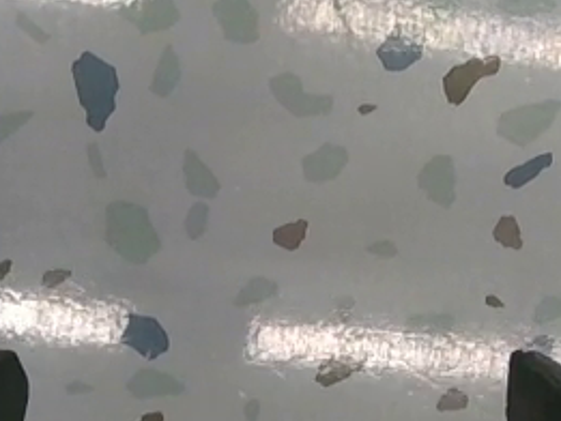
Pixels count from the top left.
the spot at column 306, row 69 observed depth: 24.4 cm
measured depth of the spot at column 456, row 359: 25.9 cm
estimated depth of the spot at column 321, row 379: 25.7 cm
camera-to-spot at column 497, row 248 distance: 25.5 cm
point-to-point distance the spot at column 321, row 379–the spot at column 456, row 359: 4.3 cm
